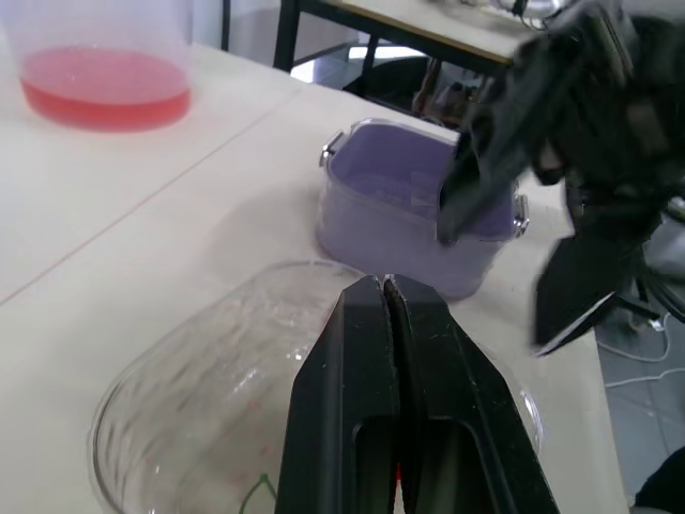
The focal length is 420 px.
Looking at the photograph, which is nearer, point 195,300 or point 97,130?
point 195,300

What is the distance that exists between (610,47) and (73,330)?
0.284 meters

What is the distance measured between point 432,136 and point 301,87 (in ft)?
0.989

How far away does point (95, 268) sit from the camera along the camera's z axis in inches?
11.12

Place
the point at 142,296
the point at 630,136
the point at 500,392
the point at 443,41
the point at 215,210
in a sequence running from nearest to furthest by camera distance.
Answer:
the point at 500,392
the point at 630,136
the point at 142,296
the point at 215,210
the point at 443,41

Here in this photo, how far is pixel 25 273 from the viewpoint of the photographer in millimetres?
266

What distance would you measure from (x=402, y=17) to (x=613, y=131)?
1144 mm

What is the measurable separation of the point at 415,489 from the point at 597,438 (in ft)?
0.895

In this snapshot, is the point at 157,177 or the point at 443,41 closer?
the point at 157,177

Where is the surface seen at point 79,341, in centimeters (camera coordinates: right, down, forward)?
(-15.2, 4.8, 23.9)

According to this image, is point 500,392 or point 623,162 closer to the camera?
point 500,392

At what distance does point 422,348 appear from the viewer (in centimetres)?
6.4

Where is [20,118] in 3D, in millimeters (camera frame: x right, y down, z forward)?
(-310, -133, 399)

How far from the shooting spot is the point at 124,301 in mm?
267

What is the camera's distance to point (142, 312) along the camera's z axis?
0.862 ft

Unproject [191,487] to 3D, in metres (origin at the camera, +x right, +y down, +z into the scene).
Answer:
(-0.071, 0.106, 0.192)

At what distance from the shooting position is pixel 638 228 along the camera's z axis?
156 millimetres

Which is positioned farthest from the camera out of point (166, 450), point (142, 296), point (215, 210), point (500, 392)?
point (215, 210)

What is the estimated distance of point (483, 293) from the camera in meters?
0.350

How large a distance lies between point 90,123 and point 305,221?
0.230m

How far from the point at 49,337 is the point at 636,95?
11.57 inches

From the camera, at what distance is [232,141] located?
45.0 cm

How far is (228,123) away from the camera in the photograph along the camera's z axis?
47.9 cm
